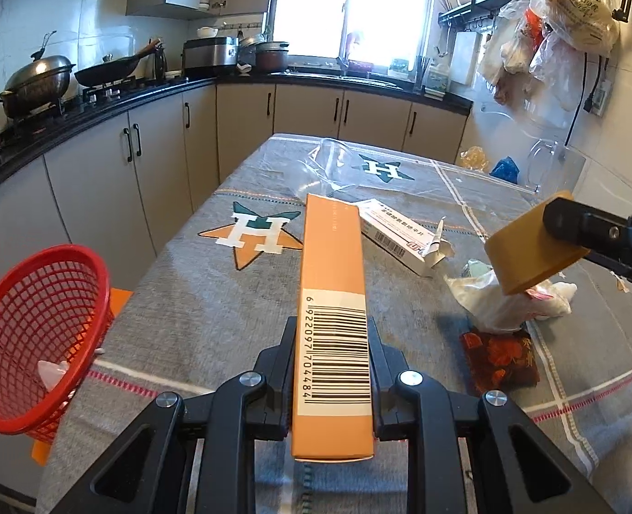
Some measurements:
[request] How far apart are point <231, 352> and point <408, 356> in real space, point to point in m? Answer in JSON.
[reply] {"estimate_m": 0.118}
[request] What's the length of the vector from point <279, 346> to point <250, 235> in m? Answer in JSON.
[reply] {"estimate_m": 0.184}
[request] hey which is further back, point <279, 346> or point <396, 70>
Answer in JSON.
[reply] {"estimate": "point <396, 70>"}
